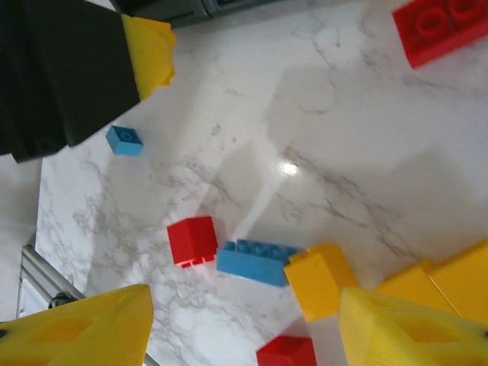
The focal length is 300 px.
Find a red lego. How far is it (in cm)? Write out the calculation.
Position in the image: (192, 240)
Edge pixels: (187, 218), (198, 264)
Size in pixels = √((198 − 187)² + (264 − 218)²) = 47 px
Actual size ≈ 4.4 cm
Depth = focal length × actual size / size in pixels = 300 × 4.4 / 47 = 28.1 cm
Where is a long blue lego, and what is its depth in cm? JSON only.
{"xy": [255, 261], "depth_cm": 22.3}
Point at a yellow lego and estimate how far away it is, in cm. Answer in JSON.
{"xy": [320, 280], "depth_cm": 19.1}
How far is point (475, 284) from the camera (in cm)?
14.3
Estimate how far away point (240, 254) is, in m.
0.232
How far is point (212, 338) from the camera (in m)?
0.294
